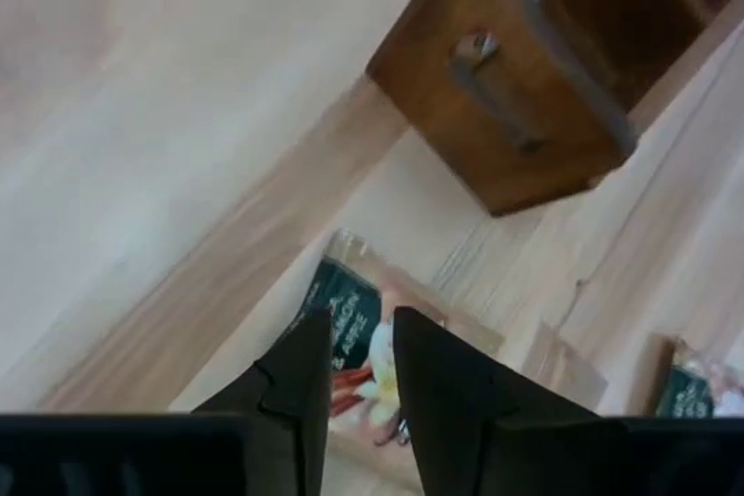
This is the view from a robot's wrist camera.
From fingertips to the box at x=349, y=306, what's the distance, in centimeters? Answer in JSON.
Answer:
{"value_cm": 4.5}
